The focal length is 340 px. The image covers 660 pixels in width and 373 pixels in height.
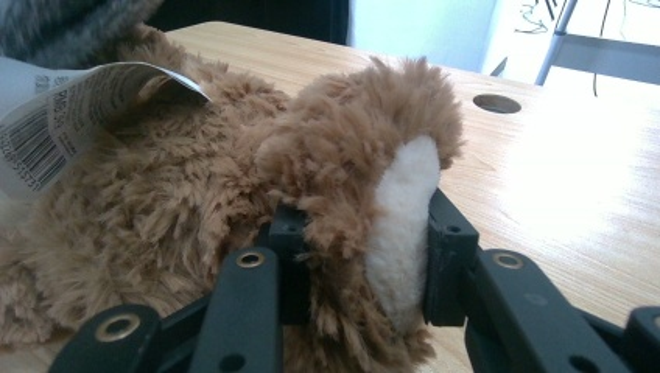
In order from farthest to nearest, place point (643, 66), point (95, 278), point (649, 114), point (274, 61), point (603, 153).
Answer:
point (643, 66), point (274, 61), point (649, 114), point (603, 153), point (95, 278)

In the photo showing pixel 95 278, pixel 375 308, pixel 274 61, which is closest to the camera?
pixel 375 308

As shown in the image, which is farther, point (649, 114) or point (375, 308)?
point (649, 114)

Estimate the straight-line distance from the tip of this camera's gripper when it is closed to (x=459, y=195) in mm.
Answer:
160

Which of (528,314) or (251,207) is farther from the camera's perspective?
(251,207)

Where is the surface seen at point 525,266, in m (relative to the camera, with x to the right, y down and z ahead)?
(0.040, 0.017, 0.069)

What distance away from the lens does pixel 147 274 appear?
0.102 m

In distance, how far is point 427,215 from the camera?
8.3cm

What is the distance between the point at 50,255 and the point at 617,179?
0.354 meters

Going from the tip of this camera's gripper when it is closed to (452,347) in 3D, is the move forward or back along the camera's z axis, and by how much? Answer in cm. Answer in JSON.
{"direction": "forward", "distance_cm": 4.5}

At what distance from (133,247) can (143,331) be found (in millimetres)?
56

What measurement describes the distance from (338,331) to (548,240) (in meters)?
0.193

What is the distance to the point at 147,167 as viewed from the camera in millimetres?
105

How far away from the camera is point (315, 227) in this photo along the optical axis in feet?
0.245

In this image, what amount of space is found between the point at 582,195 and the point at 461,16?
5.706 ft

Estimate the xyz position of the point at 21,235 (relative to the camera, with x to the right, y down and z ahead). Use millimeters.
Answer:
(-102, 16, 111)

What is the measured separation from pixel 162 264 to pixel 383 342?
6.8 centimetres

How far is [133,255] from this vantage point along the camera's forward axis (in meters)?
0.101

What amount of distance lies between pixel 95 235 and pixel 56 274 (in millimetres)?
19

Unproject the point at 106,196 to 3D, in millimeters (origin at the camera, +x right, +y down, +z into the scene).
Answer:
(-69, 3, 105)

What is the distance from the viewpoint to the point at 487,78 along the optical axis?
430mm

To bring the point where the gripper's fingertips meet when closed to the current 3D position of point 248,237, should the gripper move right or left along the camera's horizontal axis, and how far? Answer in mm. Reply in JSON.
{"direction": "left", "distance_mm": 31}

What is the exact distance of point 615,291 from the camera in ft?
0.602

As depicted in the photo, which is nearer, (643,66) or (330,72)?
(330,72)

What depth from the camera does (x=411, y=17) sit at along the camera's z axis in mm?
1651

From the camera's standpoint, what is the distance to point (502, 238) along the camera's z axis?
8.39 inches

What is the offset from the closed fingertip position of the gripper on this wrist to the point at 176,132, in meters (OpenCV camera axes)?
(-0.060, -0.024, 0.001)
